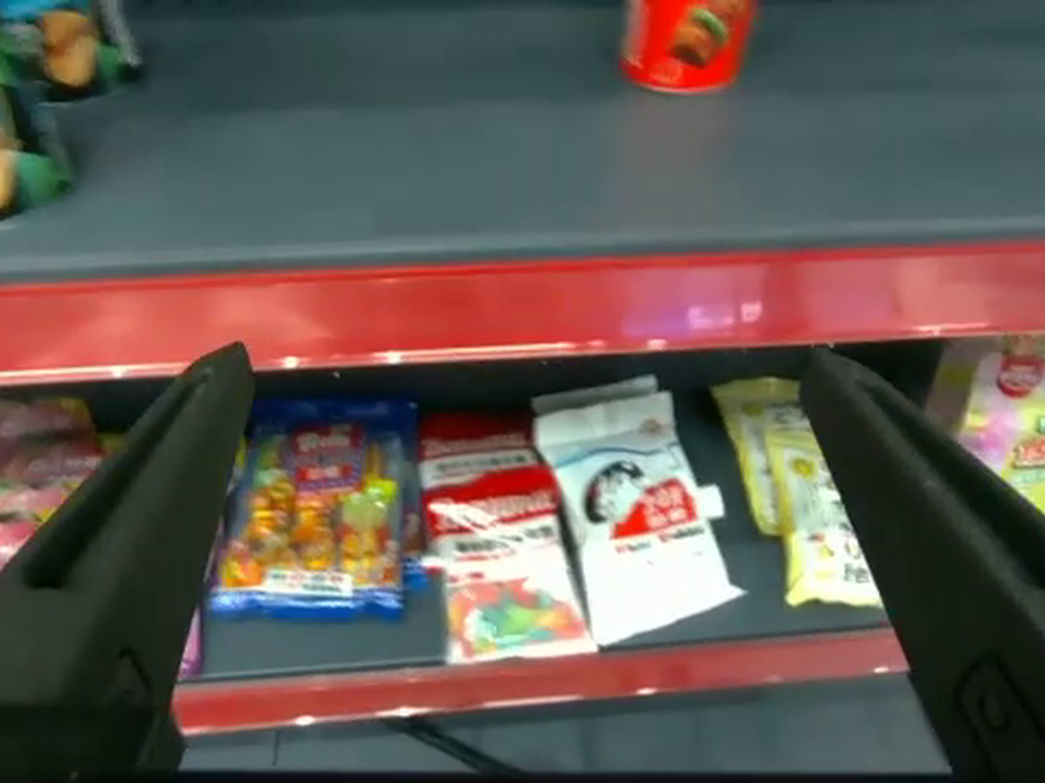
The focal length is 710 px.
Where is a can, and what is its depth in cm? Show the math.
Position in the image: (684, 33)
Edge pixels: (623, 46), (745, 46)
Span in the image = 745 - 623 = 122 px
True span ~ 6.6 cm
Distance = focal length * true span / span in the image = 710 * 6.6 / 122 = 38.4 cm
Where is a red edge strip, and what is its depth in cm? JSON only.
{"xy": [240, 705], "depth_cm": 58.4}
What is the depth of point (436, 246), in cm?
29.1
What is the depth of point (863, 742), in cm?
93.2
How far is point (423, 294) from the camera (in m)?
0.29
